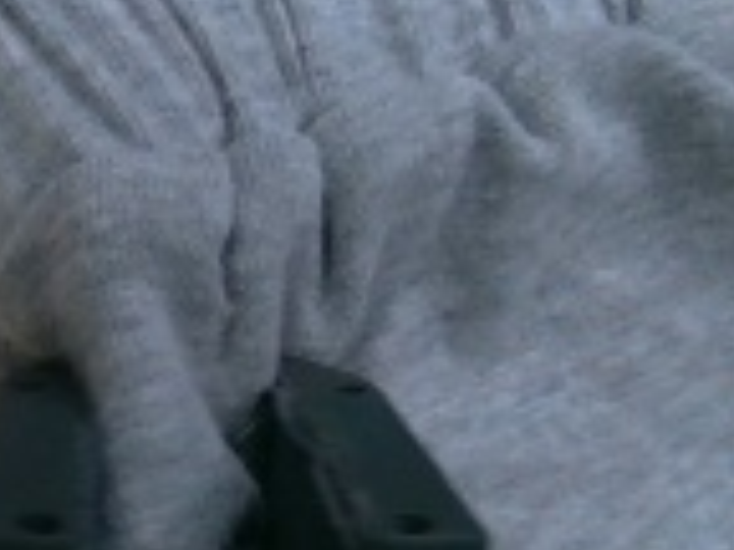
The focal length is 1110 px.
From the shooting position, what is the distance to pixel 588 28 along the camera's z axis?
14.4cm

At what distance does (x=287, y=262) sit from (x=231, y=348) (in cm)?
1.1

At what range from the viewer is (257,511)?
0.09 metres

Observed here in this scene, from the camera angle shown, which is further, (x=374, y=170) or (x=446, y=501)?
(x=374, y=170)

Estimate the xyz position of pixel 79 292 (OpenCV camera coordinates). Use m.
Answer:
(-0.024, 0.001, 0.091)

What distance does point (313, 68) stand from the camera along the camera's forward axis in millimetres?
122

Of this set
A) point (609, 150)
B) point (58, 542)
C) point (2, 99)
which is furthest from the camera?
point (609, 150)

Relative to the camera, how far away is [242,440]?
9.7 centimetres

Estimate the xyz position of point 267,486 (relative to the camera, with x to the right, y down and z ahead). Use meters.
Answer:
(-0.008, 0.018, 0.093)

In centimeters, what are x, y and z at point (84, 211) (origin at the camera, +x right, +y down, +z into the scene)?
(-2.4, -0.6, 9.2)

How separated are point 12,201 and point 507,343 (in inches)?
2.07

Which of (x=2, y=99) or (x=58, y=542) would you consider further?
(x=2, y=99)

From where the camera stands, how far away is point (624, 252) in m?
0.13

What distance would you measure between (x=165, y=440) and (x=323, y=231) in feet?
0.10

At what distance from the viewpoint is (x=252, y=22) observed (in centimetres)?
12.1

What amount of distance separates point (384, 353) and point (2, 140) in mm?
43

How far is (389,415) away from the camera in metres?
0.09

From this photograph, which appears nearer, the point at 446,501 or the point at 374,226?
the point at 446,501

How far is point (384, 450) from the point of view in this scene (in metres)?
0.09

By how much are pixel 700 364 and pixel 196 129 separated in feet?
0.19

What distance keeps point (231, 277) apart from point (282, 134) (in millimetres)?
18

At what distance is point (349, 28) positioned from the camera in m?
0.13

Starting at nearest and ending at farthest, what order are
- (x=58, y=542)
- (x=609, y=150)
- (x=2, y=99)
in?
1. (x=58, y=542)
2. (x=2, y=99)
3. (x=609, y=150)
